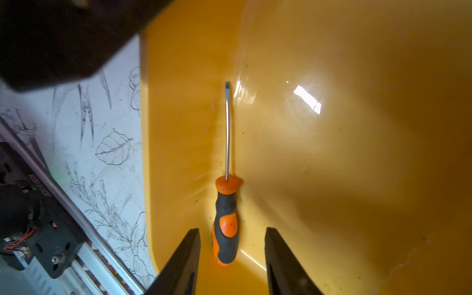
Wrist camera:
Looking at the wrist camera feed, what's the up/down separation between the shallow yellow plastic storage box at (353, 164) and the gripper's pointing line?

1.2 inches up

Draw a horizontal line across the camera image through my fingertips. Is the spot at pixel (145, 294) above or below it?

below

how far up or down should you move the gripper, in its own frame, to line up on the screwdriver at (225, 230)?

1.5 inches down

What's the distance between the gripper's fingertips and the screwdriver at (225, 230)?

2.0 inches

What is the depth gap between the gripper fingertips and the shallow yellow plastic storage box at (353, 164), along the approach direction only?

1.0 inches

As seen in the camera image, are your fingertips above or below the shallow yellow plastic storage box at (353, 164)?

below

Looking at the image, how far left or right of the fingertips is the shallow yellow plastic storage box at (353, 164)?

3.0 inches to the right

